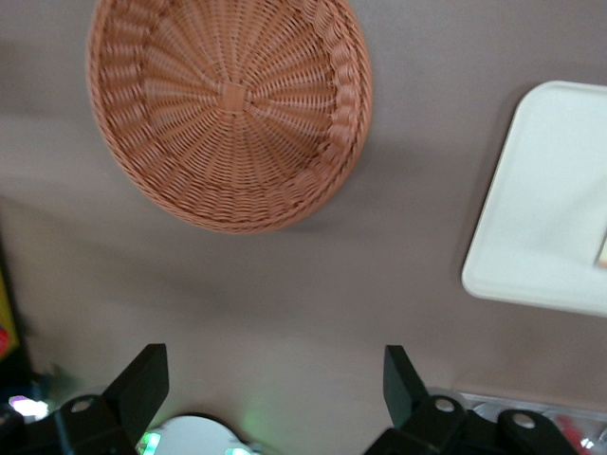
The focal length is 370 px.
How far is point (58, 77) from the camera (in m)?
0.432
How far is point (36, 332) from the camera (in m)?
0.602
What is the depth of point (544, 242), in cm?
45.6
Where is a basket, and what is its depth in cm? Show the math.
Pixel: (232, 103)
Endpoints: (96, 116), (370, 116)
Apparent span = 370 - 96 = 274 px
True span ≈ 28.9 cm
Depth = focal length * true span / apparent span = 370 * 28.9 / 274 = 39.0 cm
